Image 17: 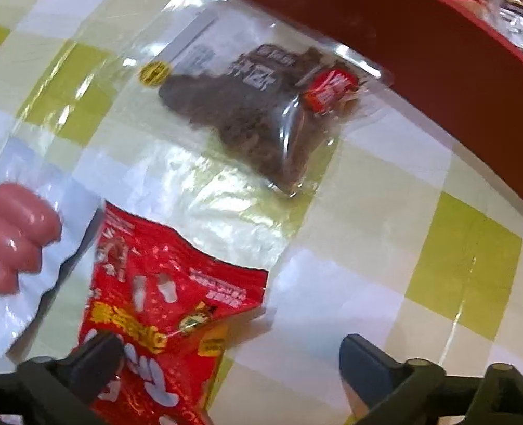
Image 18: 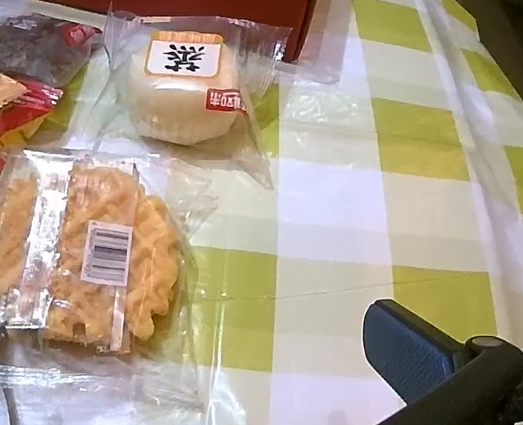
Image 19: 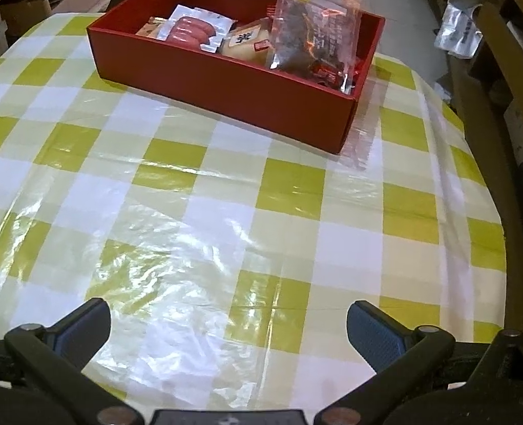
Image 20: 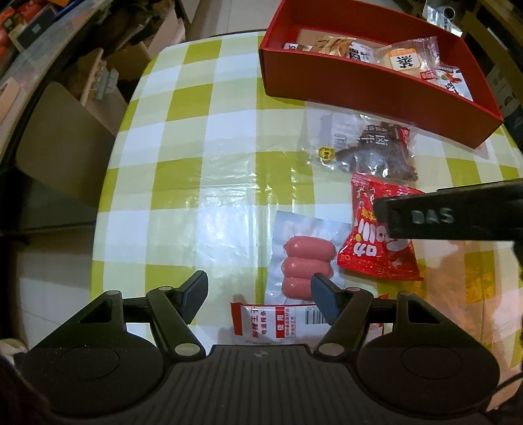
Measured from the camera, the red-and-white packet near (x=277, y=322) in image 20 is 18.2 centimeters away.
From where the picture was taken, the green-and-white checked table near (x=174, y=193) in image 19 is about 31.4 centimeters away.
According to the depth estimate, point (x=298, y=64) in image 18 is 32.6 centimeters from the camera.
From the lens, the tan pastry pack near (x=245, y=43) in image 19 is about 35.0 centimeters away.
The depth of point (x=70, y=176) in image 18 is 22.0 centimeters.
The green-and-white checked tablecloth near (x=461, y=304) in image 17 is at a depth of 15.7 centimeters.
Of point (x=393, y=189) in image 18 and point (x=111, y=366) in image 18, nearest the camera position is point (x=111, y=366) in image 18.
